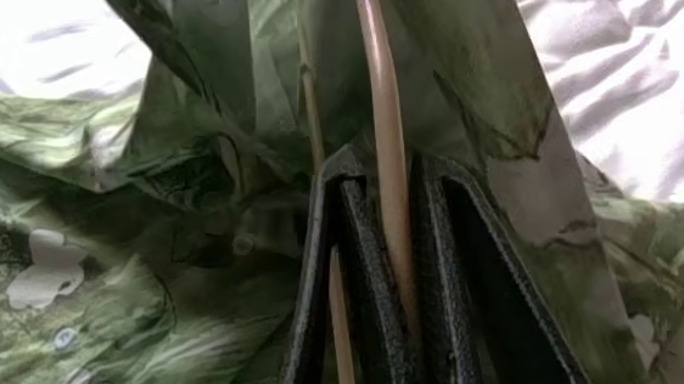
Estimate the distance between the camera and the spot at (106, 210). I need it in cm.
That's 45.2 cm.
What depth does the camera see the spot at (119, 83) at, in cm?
Roughly 54.9 cm.
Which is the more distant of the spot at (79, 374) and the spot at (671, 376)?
the spot at (79, 374)
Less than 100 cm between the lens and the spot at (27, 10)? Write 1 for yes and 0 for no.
1
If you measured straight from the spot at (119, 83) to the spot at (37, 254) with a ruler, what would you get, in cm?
It's about 16.1 cm.
